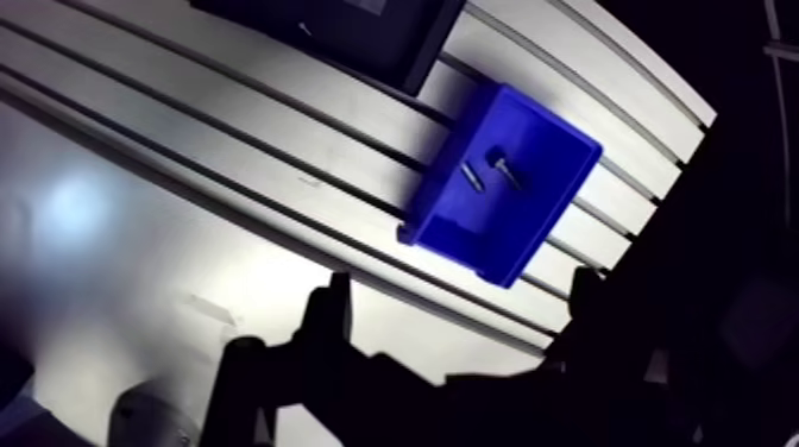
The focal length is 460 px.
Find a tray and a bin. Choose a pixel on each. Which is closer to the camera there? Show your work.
Tray: at (356, 24), depth ≈ 35.6 cm
Bin: at (452, 238), depth ≈ 43.1 cm
Compare the depths: 35.6 < 43.1
Closer to the camera: tray
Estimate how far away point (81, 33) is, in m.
0.353
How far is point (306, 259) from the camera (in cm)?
44.9
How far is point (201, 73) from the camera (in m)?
0.378
